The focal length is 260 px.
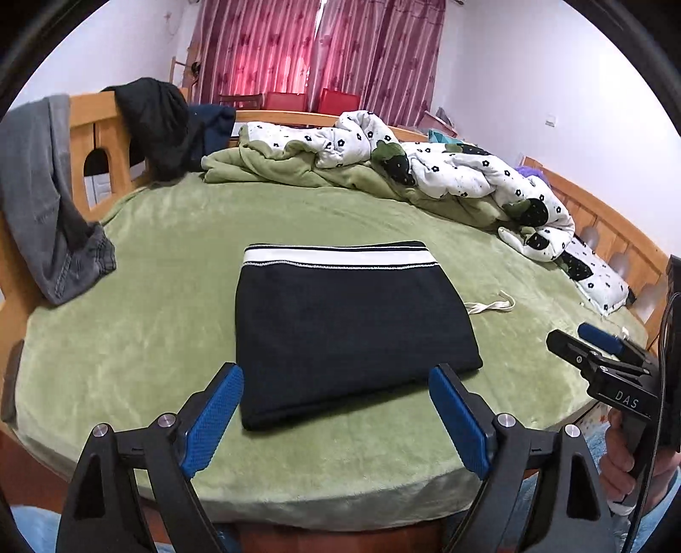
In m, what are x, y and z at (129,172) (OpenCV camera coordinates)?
(-0.699, -0.418, 0.601)

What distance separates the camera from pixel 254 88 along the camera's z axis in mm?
1699

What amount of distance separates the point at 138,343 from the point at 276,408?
0.22m

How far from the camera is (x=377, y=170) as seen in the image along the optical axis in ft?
2.83

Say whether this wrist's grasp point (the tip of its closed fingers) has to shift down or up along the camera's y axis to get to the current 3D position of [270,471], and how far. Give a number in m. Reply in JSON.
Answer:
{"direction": "down", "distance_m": 0.134}

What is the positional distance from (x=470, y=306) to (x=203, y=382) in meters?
0.46

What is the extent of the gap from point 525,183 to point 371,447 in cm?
100.4

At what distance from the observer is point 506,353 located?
0.38 metres

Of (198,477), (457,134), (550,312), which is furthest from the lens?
(457,134)

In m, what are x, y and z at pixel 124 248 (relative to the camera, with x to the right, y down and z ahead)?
(-0.471, -0.107, 0.433)

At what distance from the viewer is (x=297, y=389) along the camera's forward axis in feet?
0.79

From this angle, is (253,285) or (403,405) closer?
(403,405)

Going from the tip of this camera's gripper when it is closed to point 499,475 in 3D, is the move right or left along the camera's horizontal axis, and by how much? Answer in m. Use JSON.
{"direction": "right", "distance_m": 0.046}

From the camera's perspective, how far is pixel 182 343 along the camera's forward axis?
0.30m

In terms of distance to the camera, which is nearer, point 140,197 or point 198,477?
point 198,477

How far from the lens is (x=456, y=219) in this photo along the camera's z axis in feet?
2.86

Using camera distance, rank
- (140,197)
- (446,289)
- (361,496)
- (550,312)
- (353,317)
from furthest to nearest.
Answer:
(140,197) → (550,312) → (446,289) → (353,317) → (361,496)

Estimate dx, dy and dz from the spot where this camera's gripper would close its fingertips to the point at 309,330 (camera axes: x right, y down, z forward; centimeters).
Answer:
(-3.2, 0.5, 17.4)

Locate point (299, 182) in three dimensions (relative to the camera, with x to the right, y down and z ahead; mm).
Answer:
(-130, -393, 837)

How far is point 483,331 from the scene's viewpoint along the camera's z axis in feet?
1.36

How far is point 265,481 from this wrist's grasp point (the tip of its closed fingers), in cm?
17.1

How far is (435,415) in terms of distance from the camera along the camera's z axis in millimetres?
279

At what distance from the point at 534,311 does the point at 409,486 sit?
512 mm

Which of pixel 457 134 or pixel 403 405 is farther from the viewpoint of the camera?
pixel 457 134

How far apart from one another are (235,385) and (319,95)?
8.183 feet

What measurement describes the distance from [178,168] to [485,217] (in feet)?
3.77

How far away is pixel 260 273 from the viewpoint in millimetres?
369
